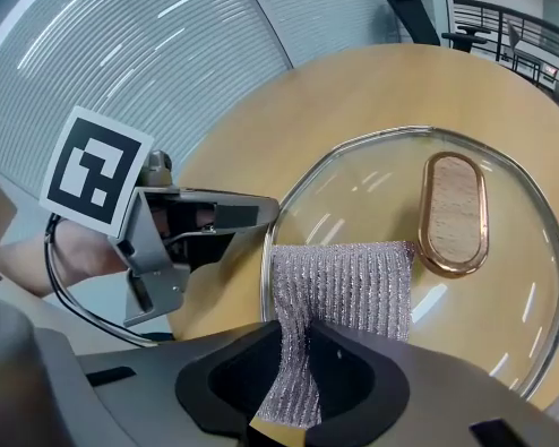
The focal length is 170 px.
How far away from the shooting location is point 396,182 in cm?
15.4

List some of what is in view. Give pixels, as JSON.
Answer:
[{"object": "silver mesh scrub cloth", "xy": [343, 285]}]

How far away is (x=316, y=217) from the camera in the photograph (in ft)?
0.598

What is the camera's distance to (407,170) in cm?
15.3

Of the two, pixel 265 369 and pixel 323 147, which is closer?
pixel 265 369

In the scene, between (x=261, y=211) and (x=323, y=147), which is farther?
(x=323, y=147)

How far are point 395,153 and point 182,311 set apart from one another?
0.364 metres

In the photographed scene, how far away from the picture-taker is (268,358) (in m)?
0.081

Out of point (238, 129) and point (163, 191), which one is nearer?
point (163, 191)

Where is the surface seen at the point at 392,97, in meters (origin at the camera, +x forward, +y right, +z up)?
(0.221, 0.184, 0.219)

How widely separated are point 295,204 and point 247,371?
0.566 feet

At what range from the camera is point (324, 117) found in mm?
272

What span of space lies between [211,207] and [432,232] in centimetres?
14.8

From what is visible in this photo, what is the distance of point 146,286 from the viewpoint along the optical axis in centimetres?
11.9

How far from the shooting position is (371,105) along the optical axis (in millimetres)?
232

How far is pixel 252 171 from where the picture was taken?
287 millimetres

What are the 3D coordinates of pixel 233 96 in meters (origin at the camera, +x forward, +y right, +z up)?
(0.592, -0.185, 0.500)

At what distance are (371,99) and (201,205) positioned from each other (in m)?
0.320
